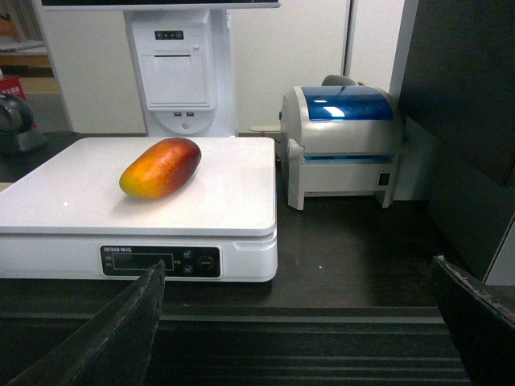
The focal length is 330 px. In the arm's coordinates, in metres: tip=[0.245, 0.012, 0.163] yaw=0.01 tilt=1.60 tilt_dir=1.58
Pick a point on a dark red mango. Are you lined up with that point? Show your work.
Dark red mango: pixel (162, 168)
Where the gripper would land if lowered vertically: below the picture
Error right in the picture ≈ -0.127 m
Error up in the picture ≈ 0.265 m
Picture right, in the arm's axes = (cos(yaw), sin(yaw)) = (cos(0.01), sin(0.01)) = (1.000, 0.010)
Picture up, in the arm's axes = (-sin(yaw), cos(yaw)) = (-0.010, 1.000)
Move = error right × picture right + error up × picture up = -0.127 × (1.000, 0.010) + 0.265 × (-0.010, 1.000) = (-0.130, 0.264) m
Target = tip + move = (0.245, 0.012) + (-0.130, 0.264) = (0.115, 0.276) m
Distance to move = √((-0.130)² + 0.264²) = 0.294 m
Lined up (within 0.02 m)? 0.294 ≥ 0.02, so no
